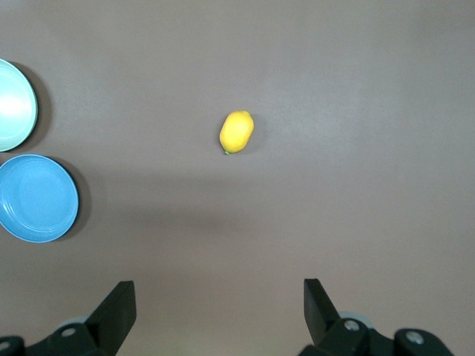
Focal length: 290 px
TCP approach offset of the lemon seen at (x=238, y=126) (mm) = 387
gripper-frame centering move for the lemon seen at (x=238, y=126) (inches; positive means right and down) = (0.5, -4.5)
